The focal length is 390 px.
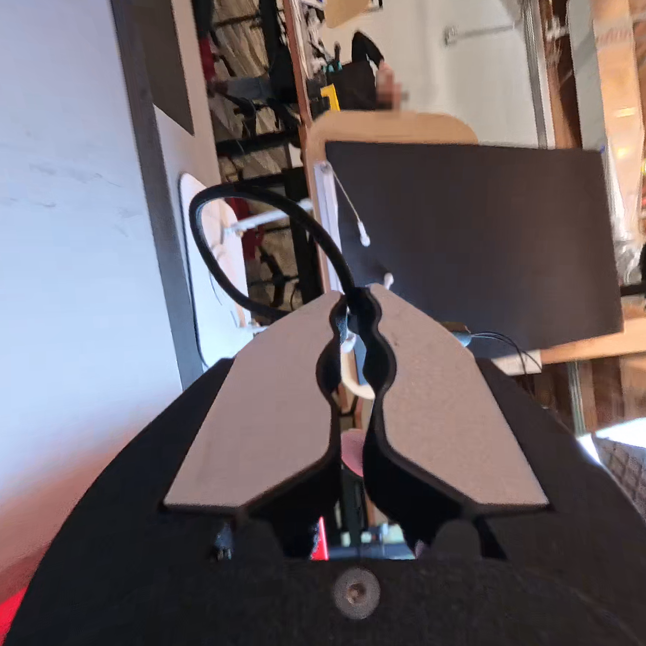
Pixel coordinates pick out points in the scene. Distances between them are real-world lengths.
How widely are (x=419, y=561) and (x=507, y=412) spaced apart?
38 millimetres

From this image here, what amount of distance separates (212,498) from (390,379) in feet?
0.142

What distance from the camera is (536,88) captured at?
13.235ft

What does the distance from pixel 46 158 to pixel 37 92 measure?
0.044m

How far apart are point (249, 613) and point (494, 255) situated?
1.723 feet

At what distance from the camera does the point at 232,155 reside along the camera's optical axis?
2022 mm

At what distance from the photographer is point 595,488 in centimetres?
6.2

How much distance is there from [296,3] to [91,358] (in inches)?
80.74

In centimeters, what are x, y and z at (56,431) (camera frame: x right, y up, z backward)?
(-15.8, -6.5, -25.1)

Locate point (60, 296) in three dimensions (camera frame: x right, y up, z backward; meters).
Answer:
(-0.167, 0.017, -0.268)

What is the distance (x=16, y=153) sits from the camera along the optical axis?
0.252 m

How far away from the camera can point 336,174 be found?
45.0cm

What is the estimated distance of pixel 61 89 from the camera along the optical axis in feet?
0.970

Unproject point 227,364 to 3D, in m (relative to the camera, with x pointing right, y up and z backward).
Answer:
(-0.022, -0.010, -0.096)

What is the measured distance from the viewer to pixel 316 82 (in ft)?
5.426

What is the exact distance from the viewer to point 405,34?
4281 mm

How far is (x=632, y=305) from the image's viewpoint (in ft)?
10.134
